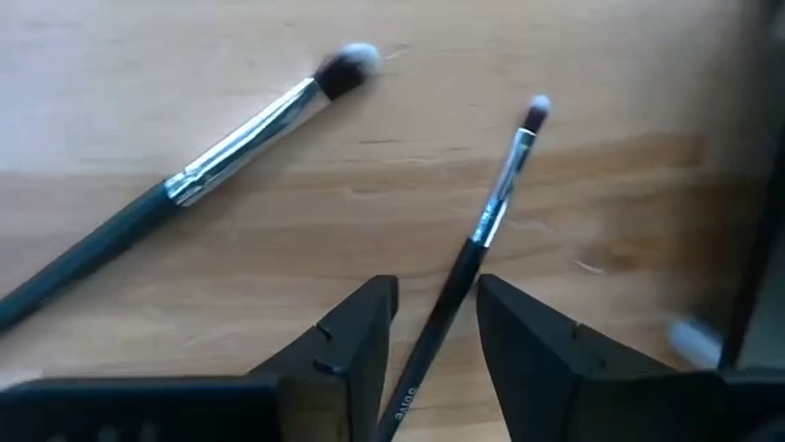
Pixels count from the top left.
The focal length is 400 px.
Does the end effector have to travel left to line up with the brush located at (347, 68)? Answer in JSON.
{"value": true}

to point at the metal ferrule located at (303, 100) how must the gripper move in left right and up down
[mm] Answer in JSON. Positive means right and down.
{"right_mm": -31, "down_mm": -50}

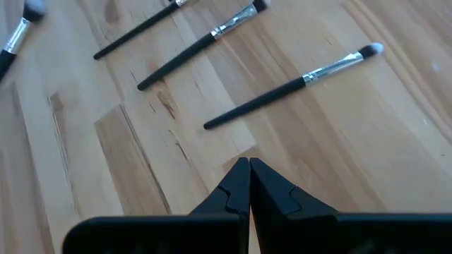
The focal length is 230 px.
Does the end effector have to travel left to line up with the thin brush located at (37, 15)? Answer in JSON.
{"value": true}

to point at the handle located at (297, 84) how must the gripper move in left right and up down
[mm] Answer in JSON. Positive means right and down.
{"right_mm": 37, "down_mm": -27}

